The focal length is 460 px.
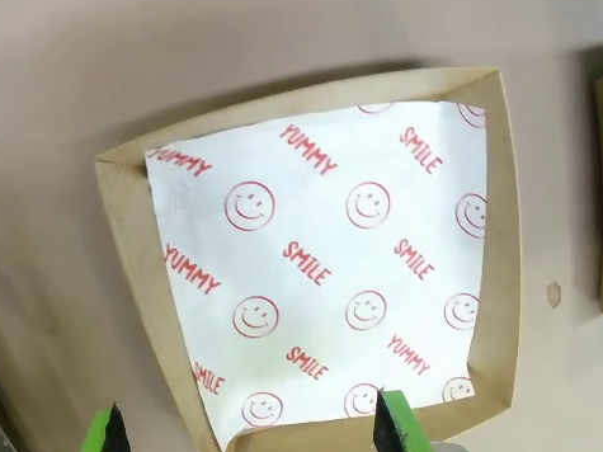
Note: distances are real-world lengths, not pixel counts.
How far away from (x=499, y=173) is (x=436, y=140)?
2.8 cm

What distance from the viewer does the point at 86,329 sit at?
0.533ft

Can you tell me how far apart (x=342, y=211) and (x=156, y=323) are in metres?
0.078

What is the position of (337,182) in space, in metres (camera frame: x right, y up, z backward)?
(0.013, 0.016, -0.167)

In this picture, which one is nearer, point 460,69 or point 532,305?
point 460,69

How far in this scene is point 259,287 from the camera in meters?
0.172

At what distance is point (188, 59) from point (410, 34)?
0.083 m

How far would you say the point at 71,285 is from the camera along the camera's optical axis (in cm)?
15.7

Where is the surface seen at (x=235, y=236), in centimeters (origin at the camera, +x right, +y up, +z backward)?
(-2.4, -0.4, -16.5)

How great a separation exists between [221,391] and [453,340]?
10.4 cm

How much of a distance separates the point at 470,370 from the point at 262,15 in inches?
6.88

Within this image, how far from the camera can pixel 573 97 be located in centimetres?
18.7

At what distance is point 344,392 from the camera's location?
7.57 inches

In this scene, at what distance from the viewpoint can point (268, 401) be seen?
18.6cm

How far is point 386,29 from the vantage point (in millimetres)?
161

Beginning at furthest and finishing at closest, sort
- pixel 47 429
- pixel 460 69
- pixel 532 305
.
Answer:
pixel 532 305 → pixel 47 429 → pixel 460 69

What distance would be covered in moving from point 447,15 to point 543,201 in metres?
0.095

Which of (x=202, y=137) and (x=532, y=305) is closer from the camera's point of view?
(x=202, y=137)

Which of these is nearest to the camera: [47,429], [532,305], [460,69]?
[460,69]

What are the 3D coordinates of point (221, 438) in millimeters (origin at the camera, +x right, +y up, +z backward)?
(-32, -87, -172)

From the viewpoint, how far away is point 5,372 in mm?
158

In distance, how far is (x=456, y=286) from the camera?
0.616 feet
